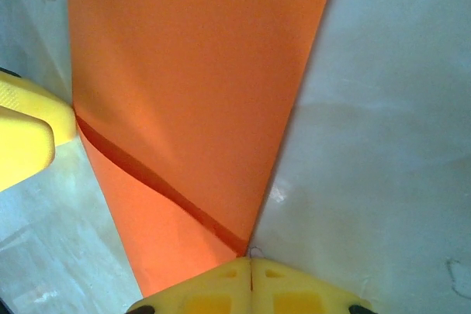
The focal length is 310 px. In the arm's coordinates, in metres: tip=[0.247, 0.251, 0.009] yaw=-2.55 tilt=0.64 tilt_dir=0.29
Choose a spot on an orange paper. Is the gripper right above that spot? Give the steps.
Orange paper: pixel (190, 57)
Spot straight below the gripper: (252, 271)
Gap right in the picture ≈ -0.020 m
Gap up in the picture ≈ 0.064 m
Picture right, in the arm's axes = (cos(yaw), sin(yaw)) = (cos(-2.55), sin(-2.55)) = (-0.830, -0.558)
Picture up, in the arm's axes = (-sin(yaw), cos(yaw)) = (0.558, -0.830)
Move = gap right * picture right + gap up * picture up = -0.020 * (-0.830, -0.558) + 0.064 * (0.558, -0.830) = (0.052, -0.042) m
New position = tip + move = (0.247, 0.251) + (0.052, -0.042) = (0.299, 0.209) m
Distance to move = sqrt(0.052^2 + (-0.042)^2) = 0.067 m
Lined up (within 0.02 m)? 0.067 >= 0.02, so no
